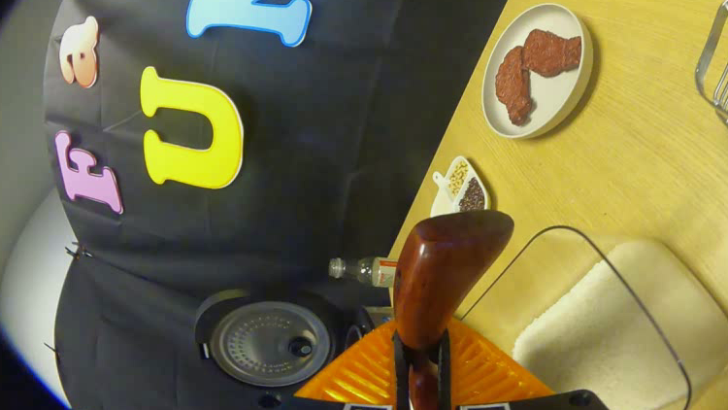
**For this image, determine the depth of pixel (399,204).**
33.3 inches

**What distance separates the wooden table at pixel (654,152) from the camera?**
6.6 inches

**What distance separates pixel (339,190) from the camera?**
31.8 inches

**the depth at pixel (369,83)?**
24.1 inches

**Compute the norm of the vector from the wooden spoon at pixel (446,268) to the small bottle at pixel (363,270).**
20.5 inches

